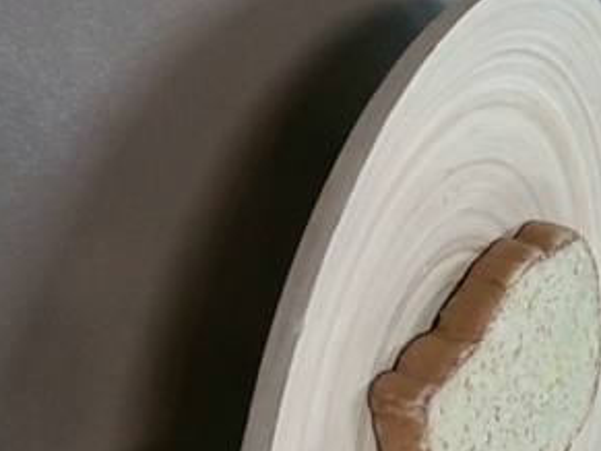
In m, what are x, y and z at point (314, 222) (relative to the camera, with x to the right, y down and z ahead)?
(0.003, 0.000, 0.160)

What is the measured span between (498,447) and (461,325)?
0.05m

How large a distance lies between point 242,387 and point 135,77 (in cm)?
8.5

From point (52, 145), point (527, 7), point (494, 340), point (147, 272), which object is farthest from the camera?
point (494, 340)

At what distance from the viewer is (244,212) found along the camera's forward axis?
0.20 m

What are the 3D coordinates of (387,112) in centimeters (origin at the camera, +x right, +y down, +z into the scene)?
(1.9, -2.4, 17.4)

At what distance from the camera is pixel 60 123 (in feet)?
0.52

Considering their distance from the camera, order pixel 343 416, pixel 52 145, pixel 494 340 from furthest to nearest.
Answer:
pixel 494 340, pixel 343 416, pixel 52 145

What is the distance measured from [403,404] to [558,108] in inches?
5.22

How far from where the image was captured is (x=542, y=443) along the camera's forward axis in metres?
0.31

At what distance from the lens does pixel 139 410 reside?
18.1 cm

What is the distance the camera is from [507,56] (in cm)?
24.3

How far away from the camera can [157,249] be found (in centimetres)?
18.1

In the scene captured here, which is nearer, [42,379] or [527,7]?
[42,379]

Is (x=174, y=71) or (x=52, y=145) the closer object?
(x=52, y=145)

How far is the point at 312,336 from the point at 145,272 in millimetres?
44

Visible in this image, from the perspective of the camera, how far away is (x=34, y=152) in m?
0.15

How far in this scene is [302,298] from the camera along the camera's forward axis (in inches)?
6.06

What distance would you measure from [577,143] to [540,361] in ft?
0.28

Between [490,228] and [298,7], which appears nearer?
[298,7]

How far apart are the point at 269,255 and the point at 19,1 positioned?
0.09 metres

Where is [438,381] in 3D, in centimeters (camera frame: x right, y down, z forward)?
(4.1, 4.6, 23.0)

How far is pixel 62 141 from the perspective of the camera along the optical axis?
15.8 centimetres
